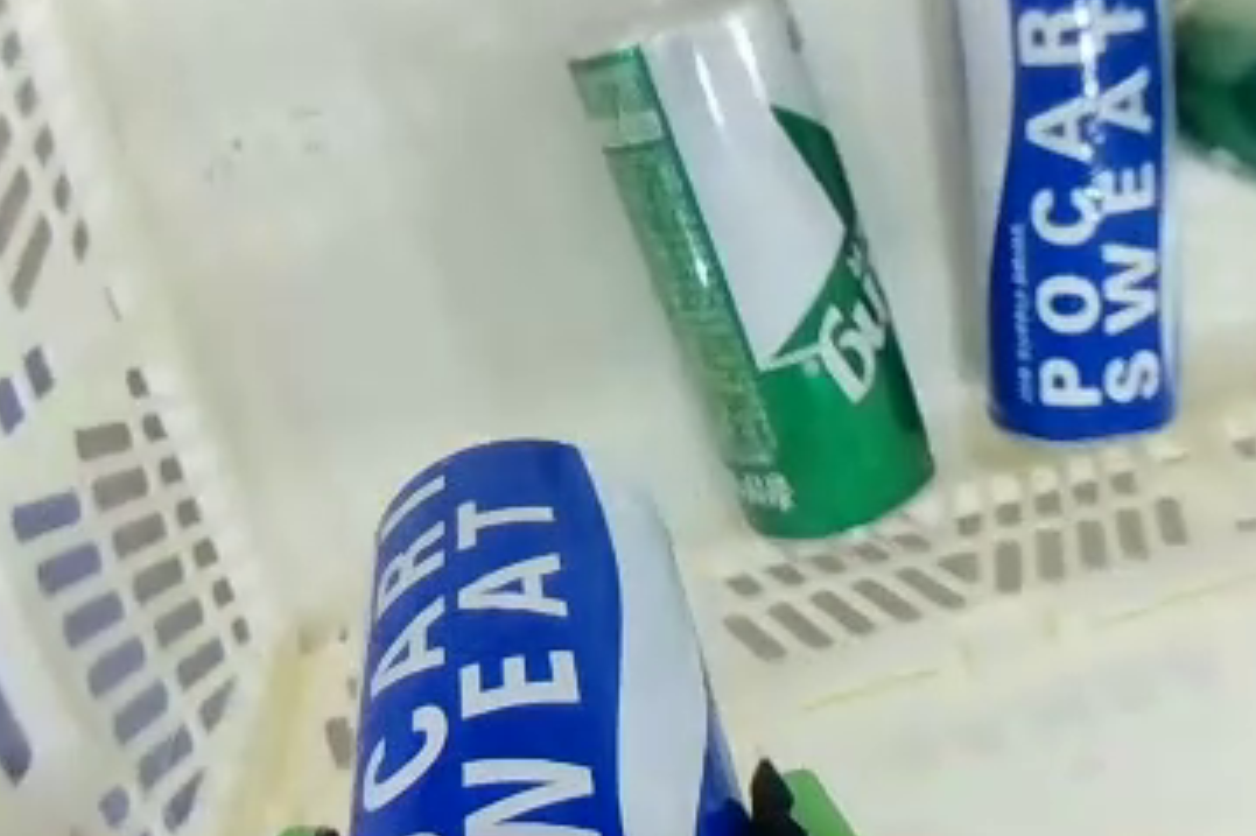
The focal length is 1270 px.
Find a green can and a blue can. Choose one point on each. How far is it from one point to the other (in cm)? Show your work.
Green can: at (760, 246), depth ≈ 27.3 cm
Blue can: at (1065, 173), depth ≈ 27.1 cm
Gap in the image plane ≈ 7.4 cm
Depth gap = 27.3 − 27.1 = 0.2 cm
Straight-line distance = √(gap in the image plane² + depth gap²) = √(7.4² + 0.2²) = 7.4 cm
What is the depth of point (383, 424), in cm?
33.8
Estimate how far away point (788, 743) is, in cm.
27.3
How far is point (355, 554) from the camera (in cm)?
35.4
